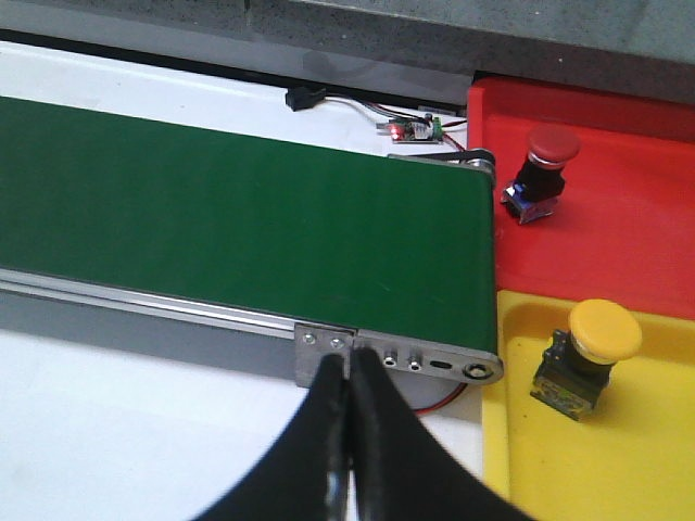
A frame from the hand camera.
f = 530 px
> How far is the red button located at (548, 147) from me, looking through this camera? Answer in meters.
About 0.387 meters
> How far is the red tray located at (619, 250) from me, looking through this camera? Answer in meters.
About 0.427 meters
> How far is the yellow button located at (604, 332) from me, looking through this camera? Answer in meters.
About 0.285 meters
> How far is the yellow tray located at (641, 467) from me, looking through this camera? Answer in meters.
About 0.315 meters
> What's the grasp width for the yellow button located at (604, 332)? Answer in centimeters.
About 3.7 centimeters
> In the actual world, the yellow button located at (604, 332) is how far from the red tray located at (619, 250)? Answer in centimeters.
About 16.9 centimeters
